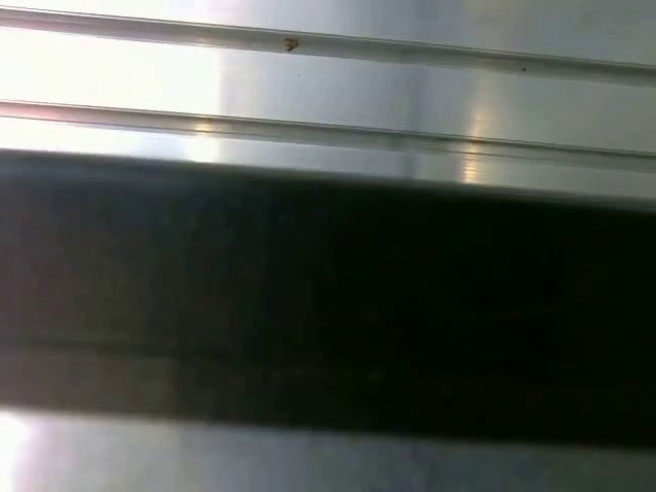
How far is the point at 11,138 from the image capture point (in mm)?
191

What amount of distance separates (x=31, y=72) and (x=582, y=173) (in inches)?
10.48

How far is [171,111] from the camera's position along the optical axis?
0.627ft

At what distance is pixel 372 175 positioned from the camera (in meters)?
0.198

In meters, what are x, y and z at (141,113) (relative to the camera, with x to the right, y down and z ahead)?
(-0.088, -0.062, 0.192)

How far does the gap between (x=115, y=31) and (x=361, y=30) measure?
11.4 cm

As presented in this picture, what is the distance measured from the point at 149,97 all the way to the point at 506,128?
170 millimetres

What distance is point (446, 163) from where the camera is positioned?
0.651 feet

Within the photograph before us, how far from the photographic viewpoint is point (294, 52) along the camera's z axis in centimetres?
19.3

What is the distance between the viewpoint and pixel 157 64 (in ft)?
0.622

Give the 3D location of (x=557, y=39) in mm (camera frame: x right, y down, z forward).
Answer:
(108, -97, 191)

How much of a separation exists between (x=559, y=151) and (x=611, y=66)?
4.5cm

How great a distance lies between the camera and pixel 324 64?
192 millimetres

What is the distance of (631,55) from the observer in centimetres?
19.1

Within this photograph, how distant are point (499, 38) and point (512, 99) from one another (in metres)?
0.029

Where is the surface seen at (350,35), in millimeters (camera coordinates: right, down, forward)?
(10, -98, 190)

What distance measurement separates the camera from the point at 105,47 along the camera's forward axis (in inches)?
7.40

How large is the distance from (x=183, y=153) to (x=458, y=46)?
0.139m
